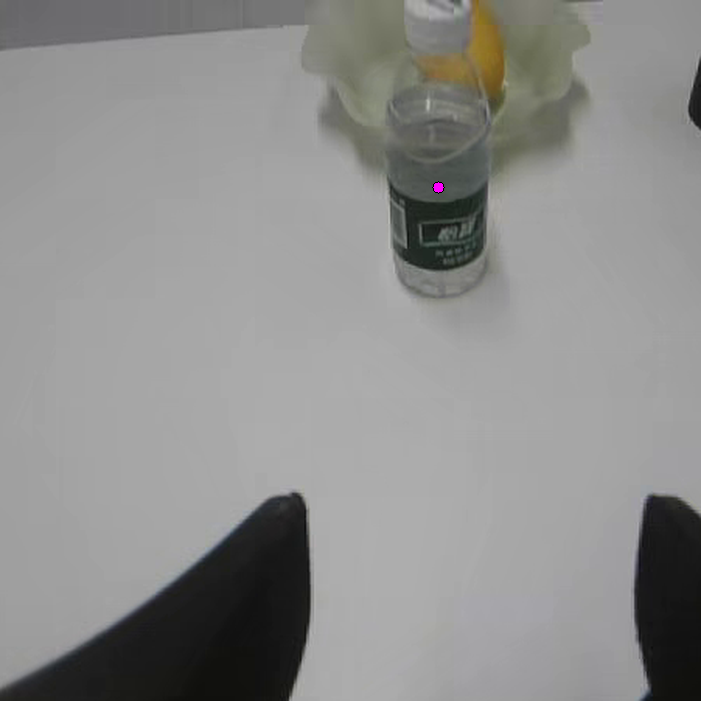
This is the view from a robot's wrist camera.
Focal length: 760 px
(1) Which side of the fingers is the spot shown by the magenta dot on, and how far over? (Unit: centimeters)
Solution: Left 1.2 centimeters.
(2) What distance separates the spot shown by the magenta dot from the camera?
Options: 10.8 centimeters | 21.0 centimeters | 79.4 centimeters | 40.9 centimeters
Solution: 40.9 centimeters
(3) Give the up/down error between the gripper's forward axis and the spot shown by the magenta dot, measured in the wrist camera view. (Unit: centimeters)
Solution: Up 0.5 centimeters.
